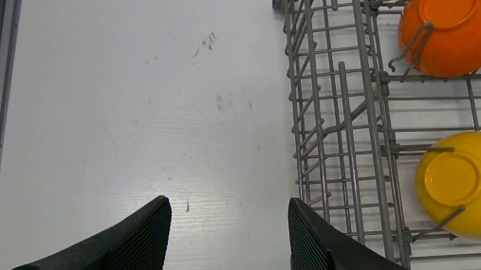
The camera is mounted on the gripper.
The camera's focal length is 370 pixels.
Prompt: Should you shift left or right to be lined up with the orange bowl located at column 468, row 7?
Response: right

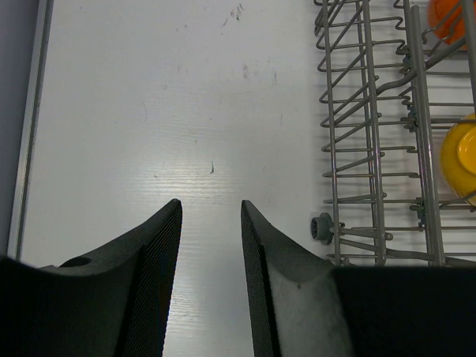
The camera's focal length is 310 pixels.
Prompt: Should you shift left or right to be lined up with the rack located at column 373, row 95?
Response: right

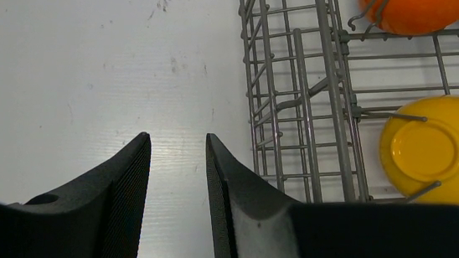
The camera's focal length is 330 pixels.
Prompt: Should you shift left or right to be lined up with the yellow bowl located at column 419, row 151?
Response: right

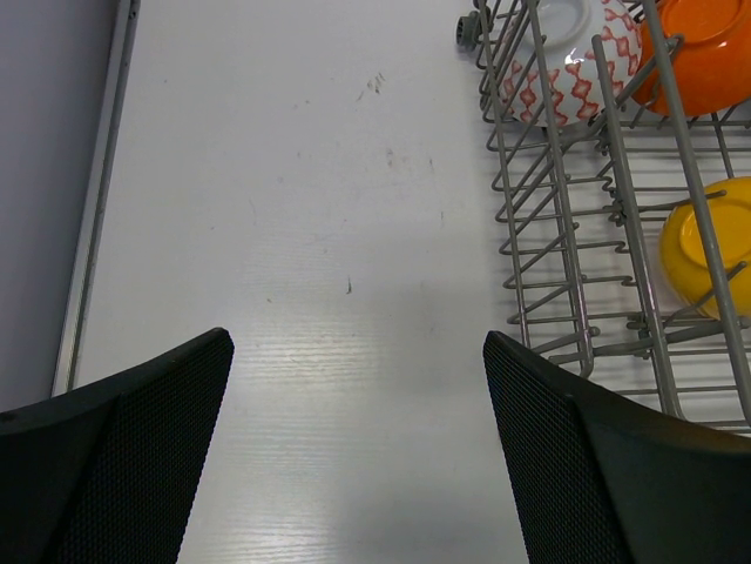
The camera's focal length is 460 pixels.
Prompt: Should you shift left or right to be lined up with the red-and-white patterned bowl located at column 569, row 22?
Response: right

